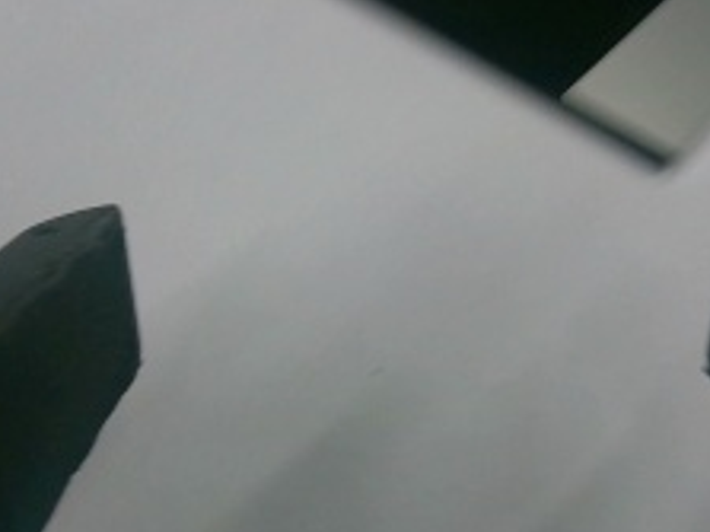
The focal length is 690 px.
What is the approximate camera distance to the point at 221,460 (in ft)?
0.429

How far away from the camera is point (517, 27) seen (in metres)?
0.202

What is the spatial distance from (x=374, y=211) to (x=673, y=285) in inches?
2.71

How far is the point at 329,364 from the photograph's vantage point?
141 millimetres

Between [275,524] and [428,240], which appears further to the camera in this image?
[428,240]

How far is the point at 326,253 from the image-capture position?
0.158 m

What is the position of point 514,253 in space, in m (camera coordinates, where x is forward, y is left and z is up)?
(0.155, -0.036, 0.003)

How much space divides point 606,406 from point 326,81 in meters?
0.115

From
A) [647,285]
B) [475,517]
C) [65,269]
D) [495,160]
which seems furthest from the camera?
[495,160]

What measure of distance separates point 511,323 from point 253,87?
101 mm

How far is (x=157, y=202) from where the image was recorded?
17.1 cm

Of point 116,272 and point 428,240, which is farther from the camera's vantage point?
point 428,240

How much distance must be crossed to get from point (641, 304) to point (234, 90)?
0.397 feet

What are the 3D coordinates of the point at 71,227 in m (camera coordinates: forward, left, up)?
(0.090, 0.036, 0.005)

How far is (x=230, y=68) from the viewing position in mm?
201

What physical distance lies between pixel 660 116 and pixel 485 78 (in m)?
0.047

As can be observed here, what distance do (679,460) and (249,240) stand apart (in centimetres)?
10.1

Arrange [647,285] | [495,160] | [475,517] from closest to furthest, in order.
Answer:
1. [475,517]
2. [647,285]
3. [495,160]

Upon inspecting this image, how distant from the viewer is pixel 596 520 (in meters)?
0.120

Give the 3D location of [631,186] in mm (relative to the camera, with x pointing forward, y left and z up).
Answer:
(164, -67, 19)

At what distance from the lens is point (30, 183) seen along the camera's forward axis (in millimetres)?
178

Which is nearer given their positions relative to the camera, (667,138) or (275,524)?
(275,524)

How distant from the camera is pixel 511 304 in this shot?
147 mm
